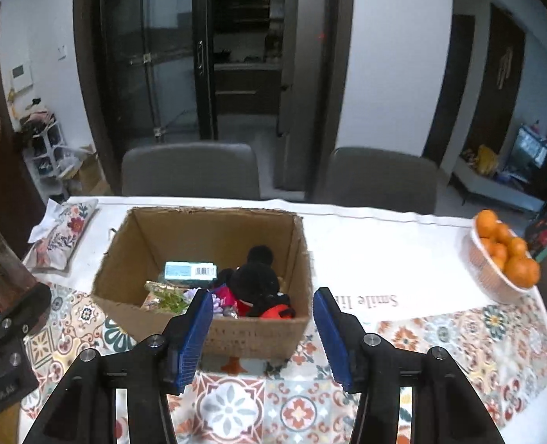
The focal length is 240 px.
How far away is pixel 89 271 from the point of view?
0.378 meters

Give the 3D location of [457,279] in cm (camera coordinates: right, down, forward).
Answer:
(41.6, 12.3, 41.4)

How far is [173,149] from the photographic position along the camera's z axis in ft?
1.788

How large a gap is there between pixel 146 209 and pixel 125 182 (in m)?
0.352

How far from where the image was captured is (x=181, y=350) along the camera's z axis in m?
0.071

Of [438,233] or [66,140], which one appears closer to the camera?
[438,233]

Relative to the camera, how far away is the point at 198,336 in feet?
0.289

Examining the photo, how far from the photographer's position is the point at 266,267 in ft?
1.064

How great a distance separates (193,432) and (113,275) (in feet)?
0.758

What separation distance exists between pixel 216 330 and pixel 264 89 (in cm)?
313.4

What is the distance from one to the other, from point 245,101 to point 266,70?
19.99 inches

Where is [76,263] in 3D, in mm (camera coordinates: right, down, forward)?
(-427, 87, 387)

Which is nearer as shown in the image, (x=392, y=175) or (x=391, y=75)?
(x=392, y=175)

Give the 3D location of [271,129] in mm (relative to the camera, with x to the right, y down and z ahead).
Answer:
(-21, -1157, 2858)

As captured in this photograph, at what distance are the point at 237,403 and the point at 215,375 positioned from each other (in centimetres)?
5.2

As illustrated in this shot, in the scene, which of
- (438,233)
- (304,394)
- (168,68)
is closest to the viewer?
(304,394)

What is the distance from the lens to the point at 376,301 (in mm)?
380

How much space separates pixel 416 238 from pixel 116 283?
59.9 centimetres

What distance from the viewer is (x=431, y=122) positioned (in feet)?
3.749

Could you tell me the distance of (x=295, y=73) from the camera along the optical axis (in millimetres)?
1250

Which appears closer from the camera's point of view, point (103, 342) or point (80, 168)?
point (103, 342)

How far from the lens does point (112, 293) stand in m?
0.232

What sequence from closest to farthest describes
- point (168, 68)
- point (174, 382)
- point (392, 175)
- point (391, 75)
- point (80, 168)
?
point (174, 382), point (392, 175), point (391, 75), point (168, 68), point (80, 168)
